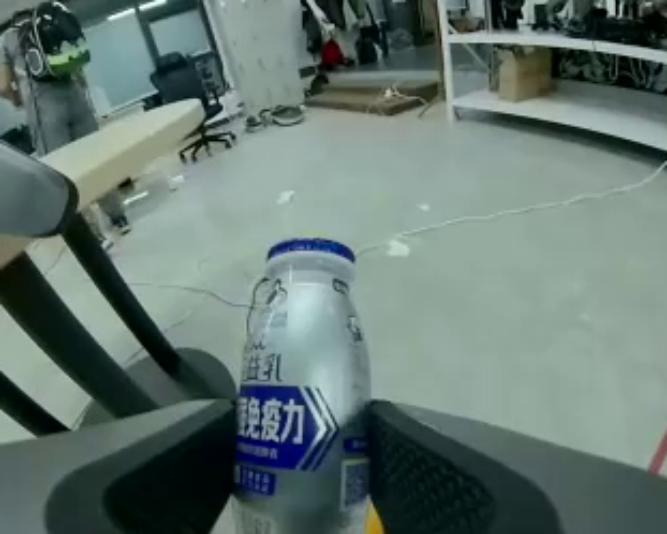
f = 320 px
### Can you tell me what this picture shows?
A gripper holds a small silvery bottle with a blue cap in a room with a pale floor, where white shelves, a dark office chair and a person wearing a backpack can be seen in the background.

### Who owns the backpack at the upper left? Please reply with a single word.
Unknown

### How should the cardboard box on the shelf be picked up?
Hold it from both sides with a steady grip and lift it clear of the shelf without bumping the things around it.

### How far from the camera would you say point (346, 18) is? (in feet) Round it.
Approx. 15 ft.

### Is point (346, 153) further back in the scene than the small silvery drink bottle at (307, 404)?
Yes.

